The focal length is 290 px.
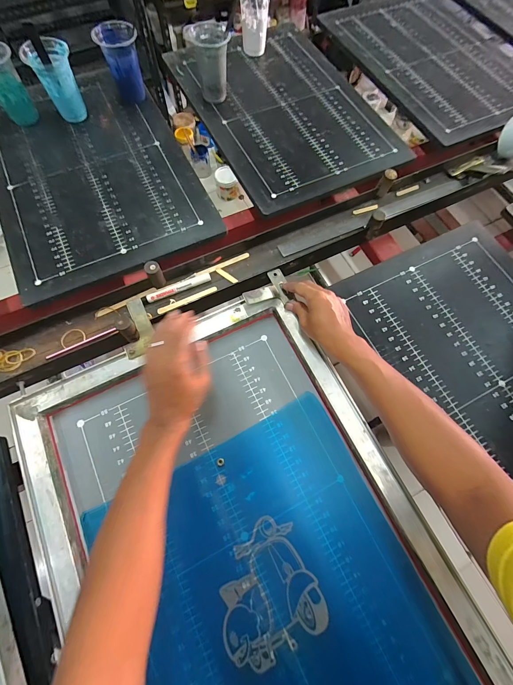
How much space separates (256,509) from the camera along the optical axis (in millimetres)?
418

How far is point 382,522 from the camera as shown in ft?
1.370

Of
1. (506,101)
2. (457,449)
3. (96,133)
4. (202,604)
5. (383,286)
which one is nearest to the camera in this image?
(457,449)

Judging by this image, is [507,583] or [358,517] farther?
[358,517]

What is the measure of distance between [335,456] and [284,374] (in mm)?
148

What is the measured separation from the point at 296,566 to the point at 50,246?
27.00 inches

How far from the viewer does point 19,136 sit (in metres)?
0.656

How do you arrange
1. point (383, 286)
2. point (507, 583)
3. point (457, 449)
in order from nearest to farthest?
1. point (507, 583)
2. point (457, 449)
3. point (383, 286)

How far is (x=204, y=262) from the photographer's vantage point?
1.747 feet

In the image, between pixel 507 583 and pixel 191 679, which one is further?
pixel 191 679

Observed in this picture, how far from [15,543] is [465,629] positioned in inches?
23.44

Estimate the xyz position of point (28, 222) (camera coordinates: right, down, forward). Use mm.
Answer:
(-452, -237, 575)

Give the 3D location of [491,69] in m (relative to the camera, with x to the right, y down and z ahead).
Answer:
(0.658, -0.765, 0.814)

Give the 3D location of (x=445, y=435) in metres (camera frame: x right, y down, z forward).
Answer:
(0.226, 0.111, 0.346)

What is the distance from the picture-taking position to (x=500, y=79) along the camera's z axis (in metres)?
0.795

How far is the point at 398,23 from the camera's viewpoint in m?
0.882

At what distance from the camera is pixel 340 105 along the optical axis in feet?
2.404

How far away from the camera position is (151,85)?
4.584 feet

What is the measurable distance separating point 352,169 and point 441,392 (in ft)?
1.698

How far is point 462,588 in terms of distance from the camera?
37.3 centimetres

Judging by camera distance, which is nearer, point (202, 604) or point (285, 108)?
point (202, 604)

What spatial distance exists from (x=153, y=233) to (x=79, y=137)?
336 mm

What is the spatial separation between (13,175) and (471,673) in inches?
44.50
